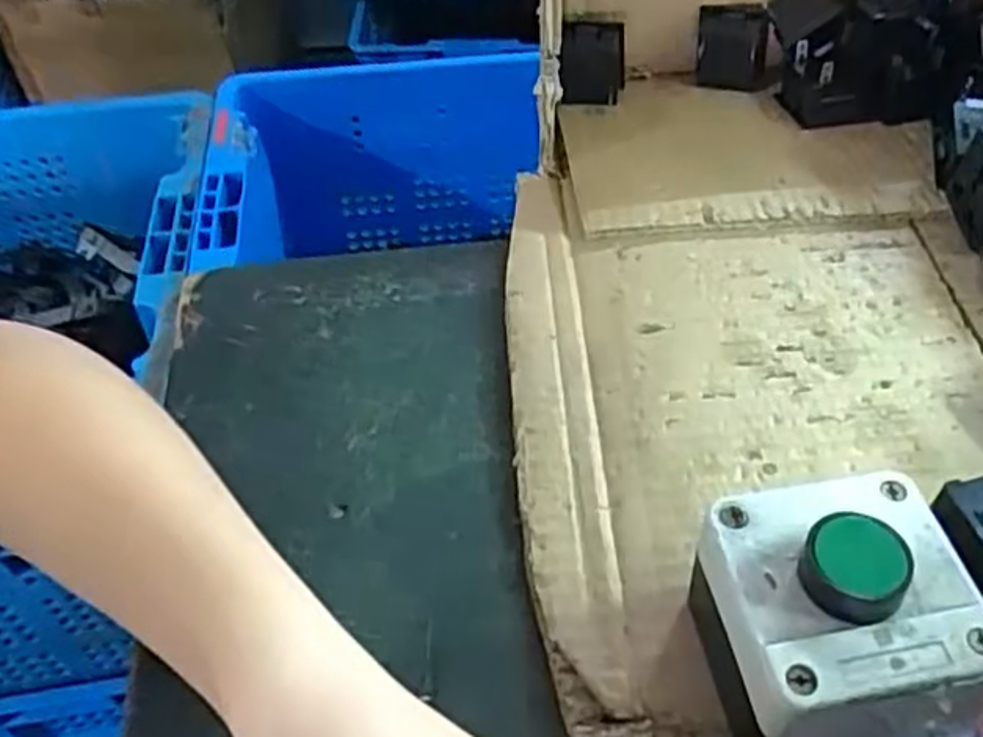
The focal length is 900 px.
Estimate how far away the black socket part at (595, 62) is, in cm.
51.0
